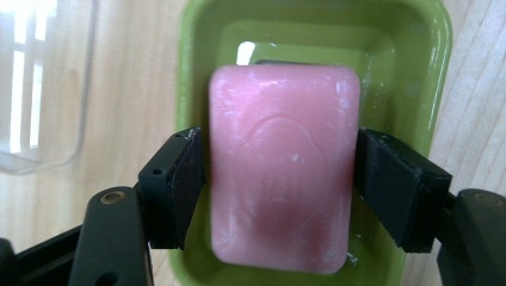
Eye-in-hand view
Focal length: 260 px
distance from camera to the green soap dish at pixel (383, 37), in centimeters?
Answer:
About 10.3 centimeters
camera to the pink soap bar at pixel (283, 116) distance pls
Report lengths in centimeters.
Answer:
About 7.6 centimeters
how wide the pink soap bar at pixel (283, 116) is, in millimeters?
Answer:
About 44 millimeters
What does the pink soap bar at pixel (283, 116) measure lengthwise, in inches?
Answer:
About 2.6 inches
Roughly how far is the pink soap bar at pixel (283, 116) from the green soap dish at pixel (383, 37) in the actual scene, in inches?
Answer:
About 2.4 inches
